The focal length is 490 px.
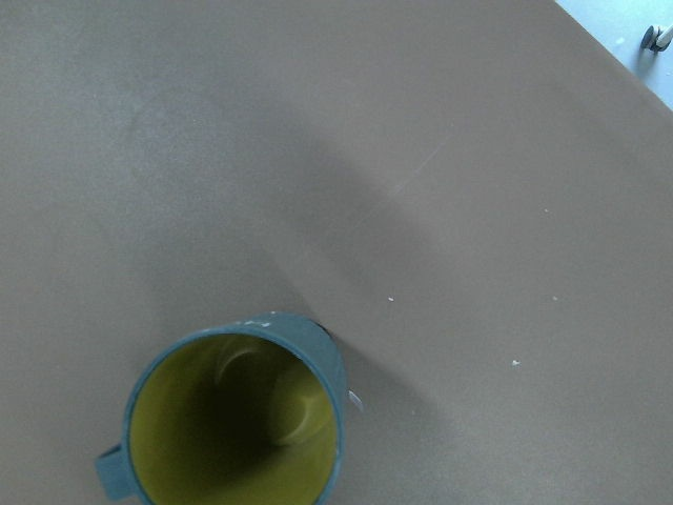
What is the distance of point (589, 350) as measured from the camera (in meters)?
0.268

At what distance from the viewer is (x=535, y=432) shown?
269 mm

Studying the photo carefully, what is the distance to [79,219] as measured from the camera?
287mm

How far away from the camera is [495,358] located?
27.1cm

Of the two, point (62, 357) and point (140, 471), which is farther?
point (62, 357)

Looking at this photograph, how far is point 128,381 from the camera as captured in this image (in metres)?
0.283

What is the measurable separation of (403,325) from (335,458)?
0.347 ft

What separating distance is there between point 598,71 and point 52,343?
0.351m

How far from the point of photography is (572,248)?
0.270 meters

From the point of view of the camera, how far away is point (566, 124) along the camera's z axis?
0.272m

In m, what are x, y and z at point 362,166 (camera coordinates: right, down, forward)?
(0.014, -0.048, 0.279)

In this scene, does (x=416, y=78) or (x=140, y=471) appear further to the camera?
(x=416, y=78)

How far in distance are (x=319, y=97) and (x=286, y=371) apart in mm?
159

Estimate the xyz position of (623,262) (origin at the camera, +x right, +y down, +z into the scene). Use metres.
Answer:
(0.158, 0.006, 0.269)

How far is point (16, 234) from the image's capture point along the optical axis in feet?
0.948

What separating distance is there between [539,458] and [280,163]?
220 millimetres

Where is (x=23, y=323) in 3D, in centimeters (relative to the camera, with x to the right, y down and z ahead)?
(-18.6, 4.3, 28.7)

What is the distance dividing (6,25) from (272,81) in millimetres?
167

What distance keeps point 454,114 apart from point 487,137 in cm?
2.3

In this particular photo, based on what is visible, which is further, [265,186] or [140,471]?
[265,186]

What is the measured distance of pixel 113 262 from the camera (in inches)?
11.24
